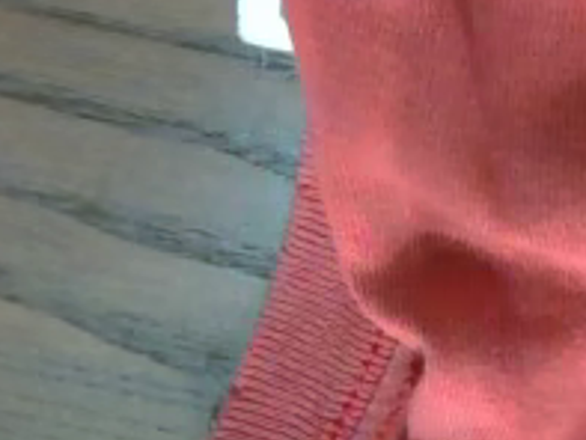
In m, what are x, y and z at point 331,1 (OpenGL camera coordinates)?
(0.004, 0.022, -0.101)

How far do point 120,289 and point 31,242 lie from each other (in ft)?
0.043

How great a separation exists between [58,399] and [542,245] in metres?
0.083

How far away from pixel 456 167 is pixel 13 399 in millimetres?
86

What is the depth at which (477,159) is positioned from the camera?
0.341ft

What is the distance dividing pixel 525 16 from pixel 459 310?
36 millimetres

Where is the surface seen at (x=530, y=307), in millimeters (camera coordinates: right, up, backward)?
(28, -10, -112)

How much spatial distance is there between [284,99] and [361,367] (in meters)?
0.037

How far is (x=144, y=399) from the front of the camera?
150 millimetres

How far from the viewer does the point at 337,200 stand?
115 mm

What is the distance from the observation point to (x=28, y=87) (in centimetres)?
12.9

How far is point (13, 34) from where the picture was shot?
126 millimetres

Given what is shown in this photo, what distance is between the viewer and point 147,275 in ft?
0.455

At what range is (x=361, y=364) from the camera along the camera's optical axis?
131mm

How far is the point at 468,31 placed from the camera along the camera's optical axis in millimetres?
100

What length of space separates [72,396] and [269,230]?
4.6 cm

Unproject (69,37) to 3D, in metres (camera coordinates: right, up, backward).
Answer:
(-0.025, 0.021, -0.124)

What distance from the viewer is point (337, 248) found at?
0.119 metres
